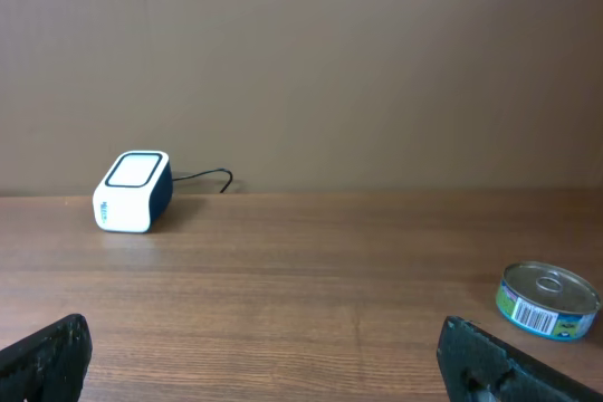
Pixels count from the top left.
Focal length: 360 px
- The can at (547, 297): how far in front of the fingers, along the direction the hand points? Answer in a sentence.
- The remaining forward travel before the fingers are even with the can at (547, 297) is 19.3 centimeters.
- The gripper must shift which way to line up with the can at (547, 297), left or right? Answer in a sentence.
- Relative to my fingers, the can at (547, 297) is on my right.
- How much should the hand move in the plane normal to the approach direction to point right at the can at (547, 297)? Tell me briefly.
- Move 25.9 centimeters to the right and 14.8 centimeters down.
